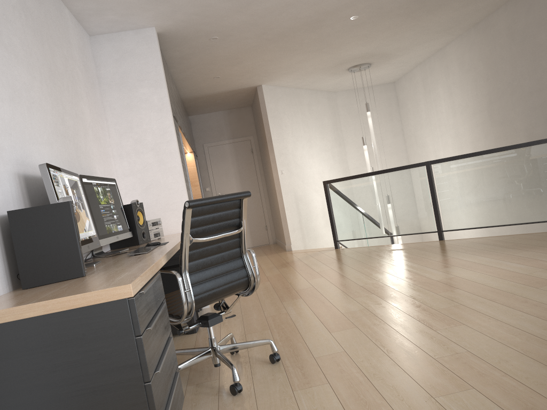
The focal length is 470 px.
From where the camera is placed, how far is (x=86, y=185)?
298 centimetres

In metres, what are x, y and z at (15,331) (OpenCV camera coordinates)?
(-0.80, 0.39, 1.47)

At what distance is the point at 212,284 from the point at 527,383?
1.50m

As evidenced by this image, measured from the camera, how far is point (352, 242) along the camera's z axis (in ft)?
23.7

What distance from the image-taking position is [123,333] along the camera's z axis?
4.93ft

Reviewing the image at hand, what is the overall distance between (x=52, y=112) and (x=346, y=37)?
403 centimetres

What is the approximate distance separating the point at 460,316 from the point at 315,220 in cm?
536

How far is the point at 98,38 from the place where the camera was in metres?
4.40

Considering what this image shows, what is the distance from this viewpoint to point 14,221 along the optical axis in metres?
1.92

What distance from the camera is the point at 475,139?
272 inches

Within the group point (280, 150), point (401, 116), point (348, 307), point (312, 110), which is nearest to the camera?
point (348, 307)

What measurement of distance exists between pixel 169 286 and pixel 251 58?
351cm

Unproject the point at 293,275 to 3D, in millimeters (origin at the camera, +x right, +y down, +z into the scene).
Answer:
(228, 799, 5389)

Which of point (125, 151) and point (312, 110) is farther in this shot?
point (312, 110)

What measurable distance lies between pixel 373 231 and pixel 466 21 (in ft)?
9.86

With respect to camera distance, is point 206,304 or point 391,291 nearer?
point 206,304

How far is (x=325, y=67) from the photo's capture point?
23.6 ft

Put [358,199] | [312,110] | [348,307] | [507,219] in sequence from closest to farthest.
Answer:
1. [348,307]
2. [507,219]
3. [358,199]
4. [312,110]

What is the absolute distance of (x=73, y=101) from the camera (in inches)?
136

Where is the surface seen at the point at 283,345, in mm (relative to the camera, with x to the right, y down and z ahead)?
(65, 884, 2975)

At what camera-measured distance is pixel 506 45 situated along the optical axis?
5.84 metres

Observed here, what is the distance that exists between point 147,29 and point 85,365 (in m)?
3.71

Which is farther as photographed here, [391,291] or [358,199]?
[358,199]
